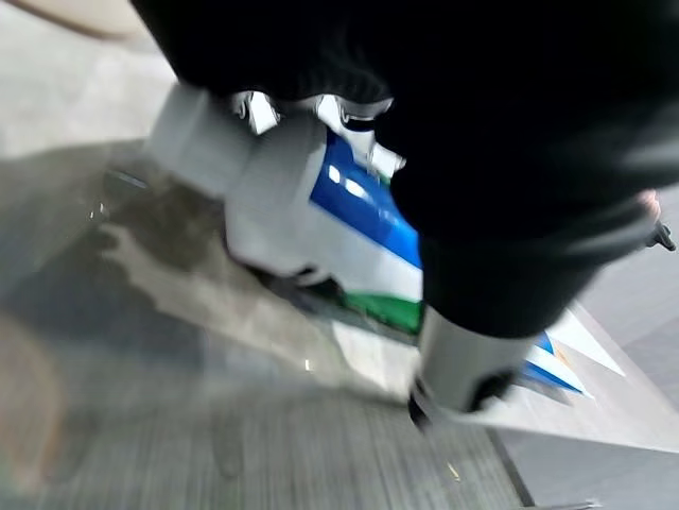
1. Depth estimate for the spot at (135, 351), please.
~10.5 centimetres
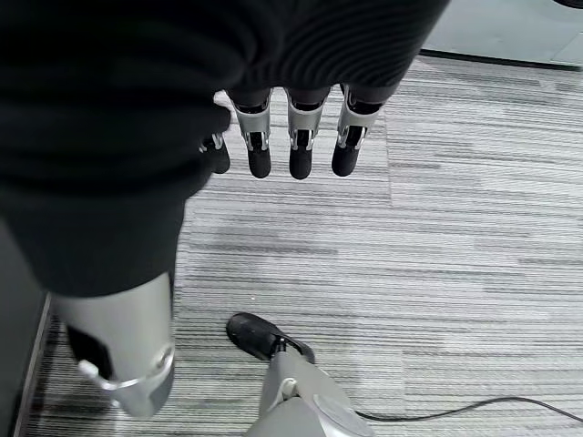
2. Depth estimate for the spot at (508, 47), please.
~73.9 centimetres
